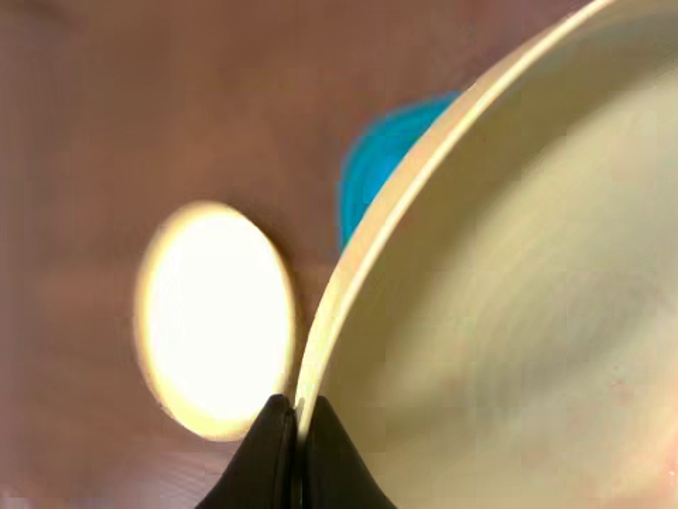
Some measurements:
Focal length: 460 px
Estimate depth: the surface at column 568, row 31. 7.9 centimetres
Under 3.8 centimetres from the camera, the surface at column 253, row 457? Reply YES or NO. NO
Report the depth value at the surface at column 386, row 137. 29.3 centimetres
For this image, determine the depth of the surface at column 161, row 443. 41.9 centimetres
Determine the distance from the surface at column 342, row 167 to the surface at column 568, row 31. 25.0 centimetres
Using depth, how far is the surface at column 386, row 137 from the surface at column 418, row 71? 4.9 centimetres
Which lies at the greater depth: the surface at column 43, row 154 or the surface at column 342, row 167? The surface at column 43, row 154
